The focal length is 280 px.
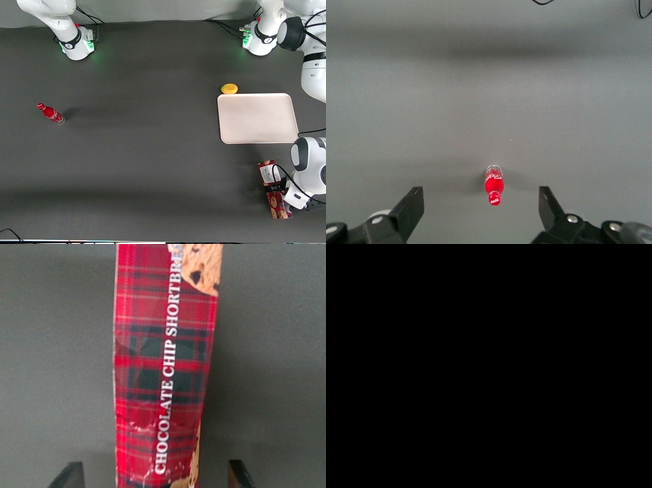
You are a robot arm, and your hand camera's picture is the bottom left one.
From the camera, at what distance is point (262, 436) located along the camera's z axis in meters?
0.184

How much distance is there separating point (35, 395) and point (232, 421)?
134 mm

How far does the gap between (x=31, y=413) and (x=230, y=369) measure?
0.138m

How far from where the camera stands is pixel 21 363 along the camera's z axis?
0.629ft

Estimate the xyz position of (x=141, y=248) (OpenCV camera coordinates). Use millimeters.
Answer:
(-8, -43, 104)

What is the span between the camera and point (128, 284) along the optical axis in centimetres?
10.6

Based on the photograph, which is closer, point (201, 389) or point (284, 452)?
point (201, 389)

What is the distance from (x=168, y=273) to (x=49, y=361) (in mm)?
120

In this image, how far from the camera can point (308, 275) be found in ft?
0.566

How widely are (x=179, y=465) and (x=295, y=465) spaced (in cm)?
10.8

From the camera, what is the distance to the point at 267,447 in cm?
18.5

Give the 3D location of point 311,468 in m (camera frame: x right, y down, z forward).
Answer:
(0.100, 0.070, 0.184)

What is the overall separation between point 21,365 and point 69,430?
2.16 inches

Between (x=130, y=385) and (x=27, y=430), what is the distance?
12.2cm

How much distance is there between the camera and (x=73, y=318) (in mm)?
187

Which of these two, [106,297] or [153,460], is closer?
[153,460]

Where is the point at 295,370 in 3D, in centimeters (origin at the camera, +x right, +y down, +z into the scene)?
(8.6, 0.3, 17.9)

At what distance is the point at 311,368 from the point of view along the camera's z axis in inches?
7.00

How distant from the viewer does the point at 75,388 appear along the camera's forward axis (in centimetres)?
19.1

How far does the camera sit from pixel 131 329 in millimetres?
109
